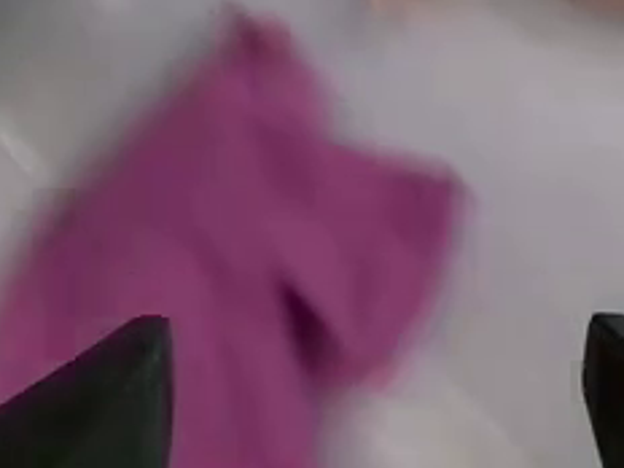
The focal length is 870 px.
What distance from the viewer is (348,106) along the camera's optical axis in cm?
33.9

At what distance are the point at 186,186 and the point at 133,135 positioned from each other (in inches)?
1.79

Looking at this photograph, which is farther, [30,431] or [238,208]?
[238,208]

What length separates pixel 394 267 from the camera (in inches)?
12.04

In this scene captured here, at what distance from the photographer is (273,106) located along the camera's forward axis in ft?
1.059

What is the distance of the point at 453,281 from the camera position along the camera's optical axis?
308mm

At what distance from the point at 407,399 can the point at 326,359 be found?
0.031 meters

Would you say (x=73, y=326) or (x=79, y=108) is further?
(x=79, y=108)

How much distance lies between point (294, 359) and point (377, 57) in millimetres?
124

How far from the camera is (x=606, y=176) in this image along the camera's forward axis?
0.998 feet

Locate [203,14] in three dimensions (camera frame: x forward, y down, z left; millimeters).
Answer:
(370, -93, 46)

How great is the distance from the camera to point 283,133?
1.045ft

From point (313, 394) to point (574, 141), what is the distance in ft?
0.420

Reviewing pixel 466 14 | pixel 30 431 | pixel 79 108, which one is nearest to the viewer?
pixel 30 431

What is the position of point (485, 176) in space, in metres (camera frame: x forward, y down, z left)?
(0.316, -0.021, -0.062)

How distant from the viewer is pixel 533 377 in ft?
0.956

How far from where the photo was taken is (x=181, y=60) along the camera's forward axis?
0.367 metres

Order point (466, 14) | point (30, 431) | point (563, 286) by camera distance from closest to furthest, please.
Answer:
point (30, 431)
point (563, 286)
point (466, 14)

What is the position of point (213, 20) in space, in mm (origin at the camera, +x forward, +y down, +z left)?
(368, -91, 42)

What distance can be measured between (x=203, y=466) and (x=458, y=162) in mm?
140

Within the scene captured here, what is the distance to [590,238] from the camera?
300 mm

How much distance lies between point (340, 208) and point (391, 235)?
0.069 ft

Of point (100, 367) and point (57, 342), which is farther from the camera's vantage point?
point (57, 342)
